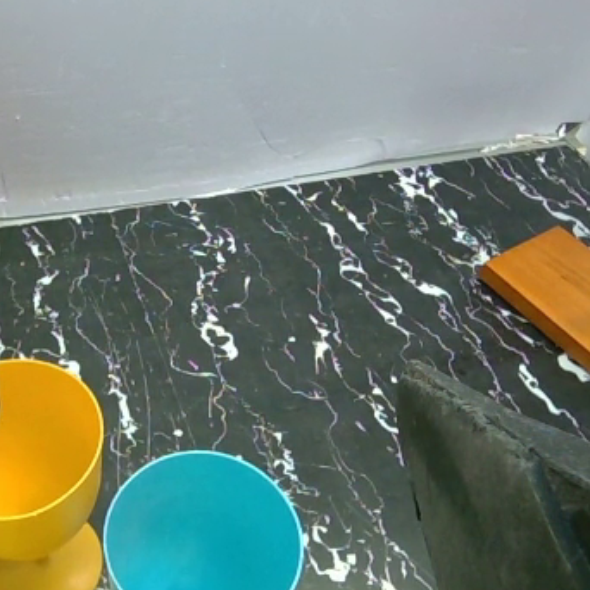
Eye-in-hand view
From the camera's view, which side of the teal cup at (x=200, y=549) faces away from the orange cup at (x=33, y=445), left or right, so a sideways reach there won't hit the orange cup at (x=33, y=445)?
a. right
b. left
a

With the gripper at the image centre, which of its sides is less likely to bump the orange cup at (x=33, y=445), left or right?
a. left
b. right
b

